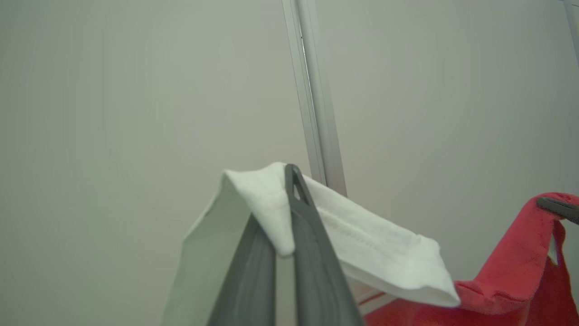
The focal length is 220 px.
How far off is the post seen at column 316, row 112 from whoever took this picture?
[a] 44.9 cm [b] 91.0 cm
a
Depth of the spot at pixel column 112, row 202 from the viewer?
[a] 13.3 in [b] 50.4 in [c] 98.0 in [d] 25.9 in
a
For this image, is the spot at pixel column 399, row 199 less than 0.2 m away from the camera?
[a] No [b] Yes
a
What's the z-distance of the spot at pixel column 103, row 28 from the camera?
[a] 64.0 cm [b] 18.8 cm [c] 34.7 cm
c
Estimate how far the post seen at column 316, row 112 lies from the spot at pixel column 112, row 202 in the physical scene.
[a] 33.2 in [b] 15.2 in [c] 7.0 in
b
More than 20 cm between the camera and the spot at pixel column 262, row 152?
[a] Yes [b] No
a
